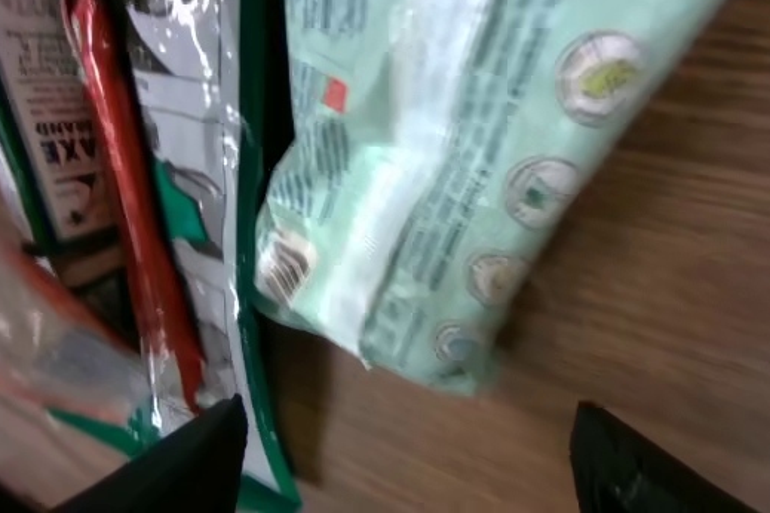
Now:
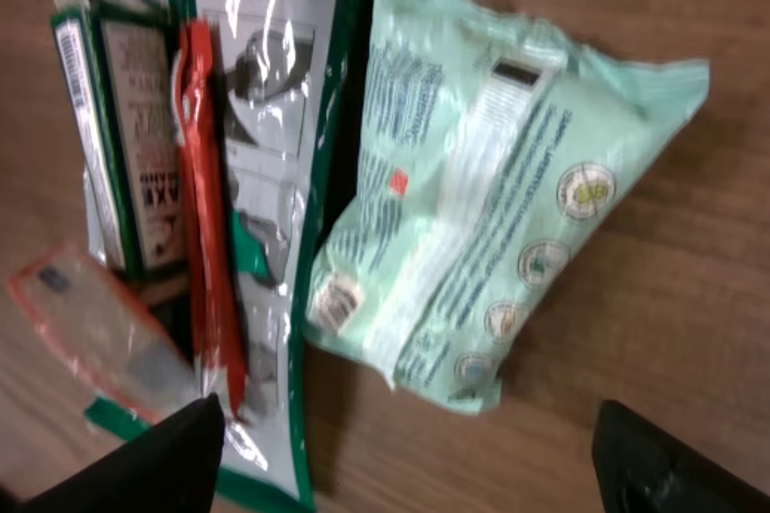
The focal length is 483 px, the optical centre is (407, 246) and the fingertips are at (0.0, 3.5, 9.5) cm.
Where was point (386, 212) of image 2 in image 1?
[327, 140]
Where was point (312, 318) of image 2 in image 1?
[261, 286]
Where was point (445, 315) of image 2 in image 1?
[415, 274]
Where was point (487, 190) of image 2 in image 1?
[454, 89]
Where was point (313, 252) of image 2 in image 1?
[255, 207]
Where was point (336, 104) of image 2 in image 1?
[258, 4]
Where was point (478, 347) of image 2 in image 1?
[462, 313]
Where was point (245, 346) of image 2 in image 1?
[195, 325]
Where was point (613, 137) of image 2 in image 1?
out of view
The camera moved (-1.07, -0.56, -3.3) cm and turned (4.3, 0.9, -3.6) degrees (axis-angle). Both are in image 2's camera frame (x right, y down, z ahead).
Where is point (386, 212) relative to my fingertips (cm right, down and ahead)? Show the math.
In image 1: (327, 140)
Lens distortion: small
Without the rotation = (327, 140) rotated by (-4.3, -0.9, 3.6) degrees = (326, 172)
Disparity in x = 326 - 386 = -60 px
Pixels from centre = 326 - 407 = -81 px
Depth = (focal length · move right - pixels from centre · move ahead) / disparity = (483 · (-1.07) - (-81) · (-3.3)) / (-60) = (-516.81 - 267.3) / (-60) = -784.11 / (-60) = 13.1 cm
Right of the camera = (x - centre x) · depth / focal length = (386 - 407) · 13.1 / 483 = -0.6 cm
Down from the camera = (y - centre y) · depth / focal length = (212 - 246) · 13.1 / 483 = -0.9 cm
Offset = (right, down, depth) - fingertips = (-0.6, -0.9, 13.1) - (0.0, 3.5, 9.5) = (-0.6, -4.4, 3.6) cm
Would closing now pinch that exact spot? no
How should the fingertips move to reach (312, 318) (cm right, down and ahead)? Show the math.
In image 1: (261, 286)
Lens distortion: small
Without the rotation = (261, 286) rotated by (-4.3, -0.9, 3.6) degrees = (248, 313)
Disparity in x = 248 - 312 = -64 px
Pixels from centre = 248 - 407 = -159 px
Depth = (focal length · move right - pixels from centre · move ahead) / disparity = (483 · (-1.07) - (-159) · (-3.3)) / (-64) = (-516.81 - 524.7) / (-64) = -1041.51 / (-64) = 16.3 cm
Right of the camera = (x - centre x) · depth / focal length = (312 - 407) · 16.3 / 483 = -3.2 cm
Down from the camera = (y - centre y) · depth / focal length = (318 - 246) · 16.3 / 483 = 2.4 cm
Offset = (right, down, depth) - fingertips = (-3.2, 2.4, 16.3) - (0.0, 3.5, 9.5) = (-3.2, -1.1, 6.8) cm
Would closing now pinch that exact spot? no
